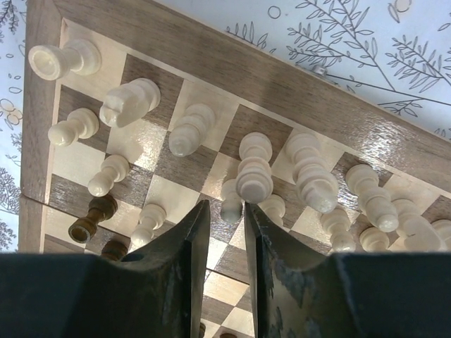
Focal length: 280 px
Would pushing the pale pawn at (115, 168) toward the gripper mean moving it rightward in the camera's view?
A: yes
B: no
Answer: A
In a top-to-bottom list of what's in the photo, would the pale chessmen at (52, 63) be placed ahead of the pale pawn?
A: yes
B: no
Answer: A
